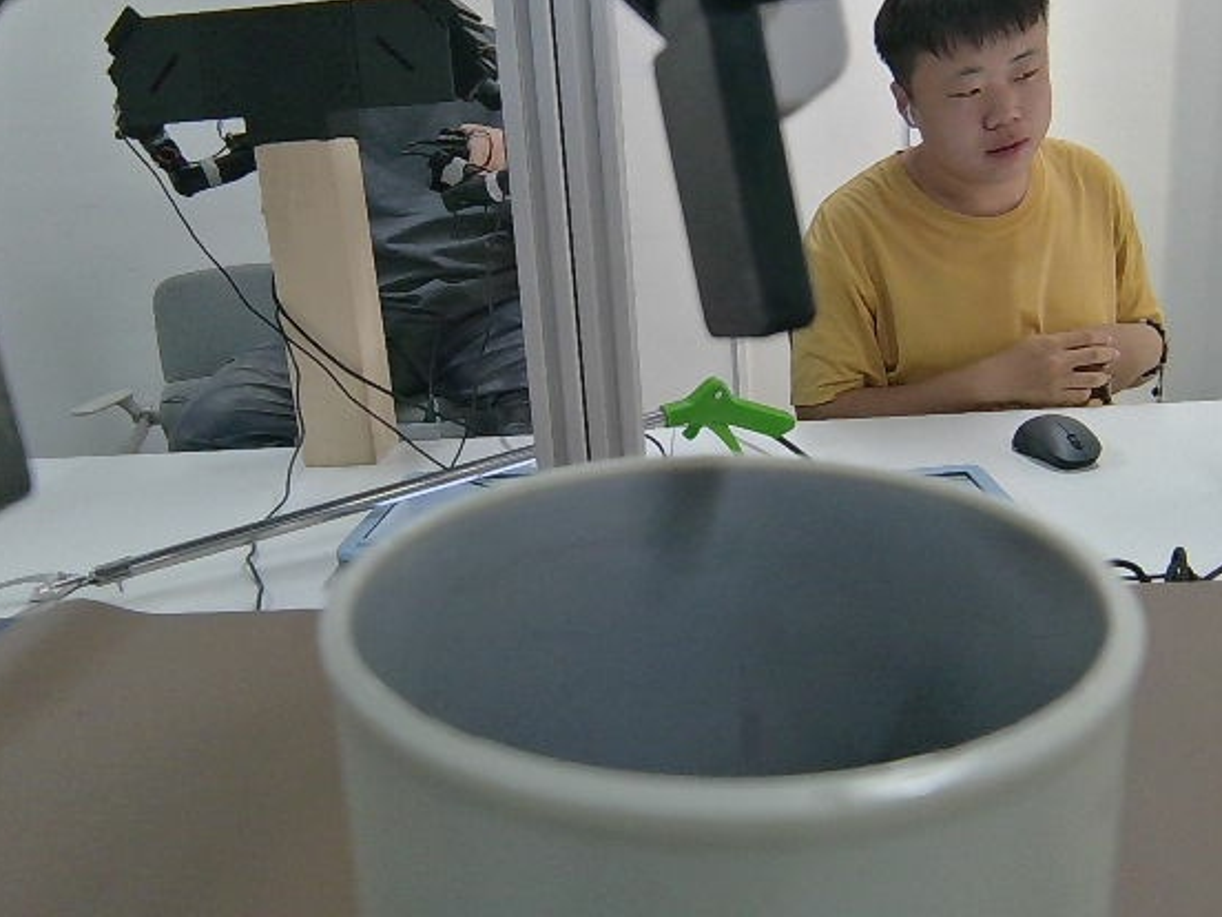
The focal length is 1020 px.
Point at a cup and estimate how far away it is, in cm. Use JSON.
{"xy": [720, 685], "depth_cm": 15.1}
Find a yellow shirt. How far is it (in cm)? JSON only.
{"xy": [926, 286], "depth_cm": 128.5}
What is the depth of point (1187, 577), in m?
0.666
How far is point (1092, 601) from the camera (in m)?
0.119
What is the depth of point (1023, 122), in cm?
112.6
